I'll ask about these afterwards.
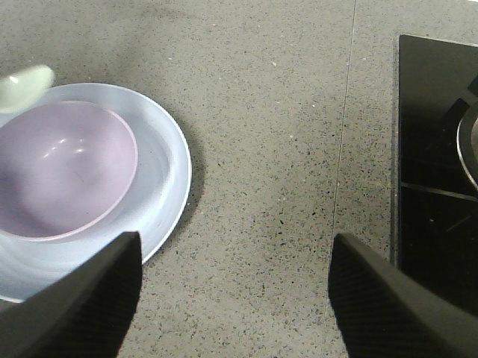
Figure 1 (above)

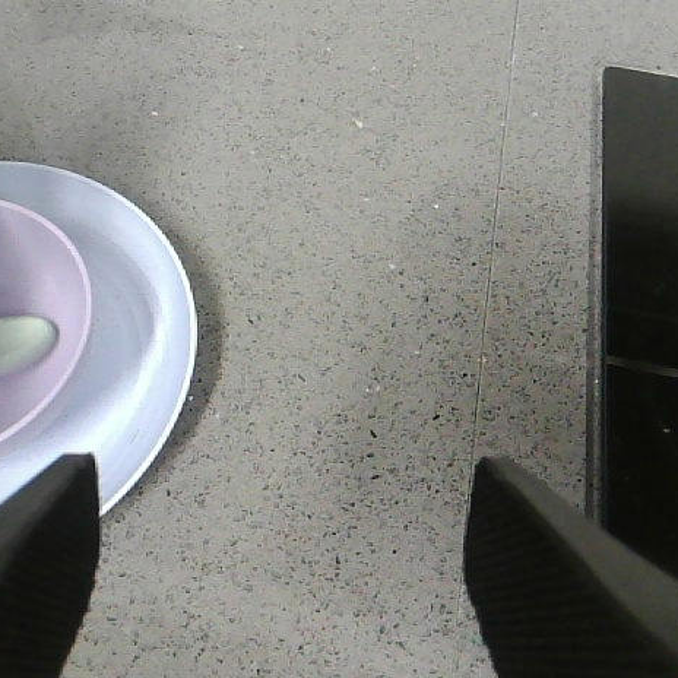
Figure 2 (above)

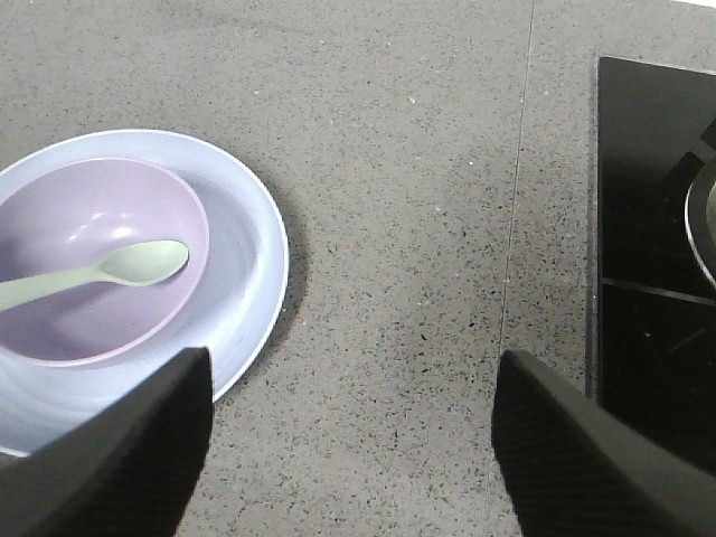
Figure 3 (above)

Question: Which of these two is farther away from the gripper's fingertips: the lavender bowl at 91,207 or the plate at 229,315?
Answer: The lavender bowl

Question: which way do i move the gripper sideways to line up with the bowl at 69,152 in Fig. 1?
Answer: Left

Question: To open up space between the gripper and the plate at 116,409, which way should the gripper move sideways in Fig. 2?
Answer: Right

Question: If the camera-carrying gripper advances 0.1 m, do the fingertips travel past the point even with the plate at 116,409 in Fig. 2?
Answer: No

